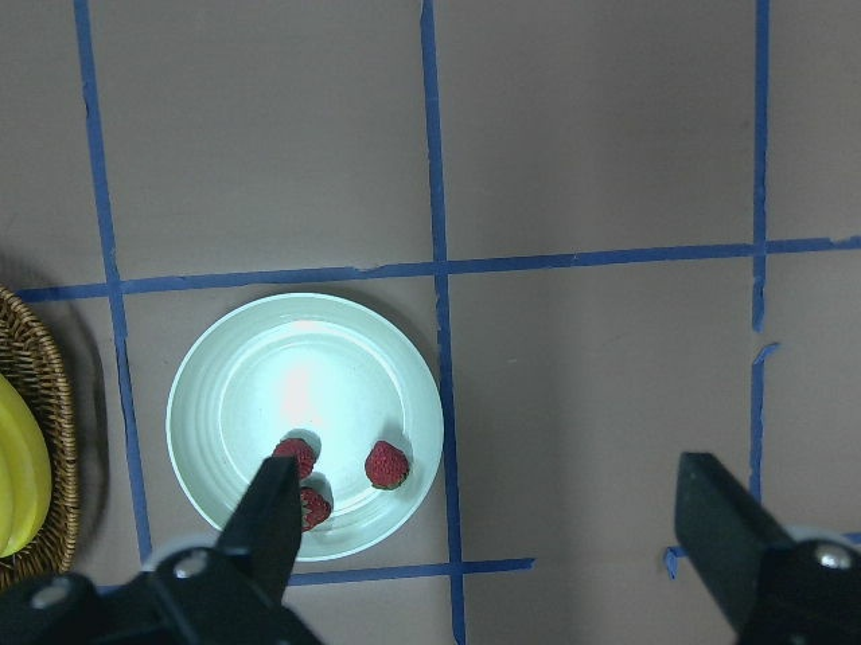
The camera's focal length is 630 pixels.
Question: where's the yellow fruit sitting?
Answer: in the wicker basket

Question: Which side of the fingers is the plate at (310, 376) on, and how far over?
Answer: Probably 11.4 cm left.

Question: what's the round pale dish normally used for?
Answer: serving food

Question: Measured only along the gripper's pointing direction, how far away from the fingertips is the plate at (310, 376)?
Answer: About 29.4 cm, forward only.

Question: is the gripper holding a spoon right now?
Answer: no, no spoon in view

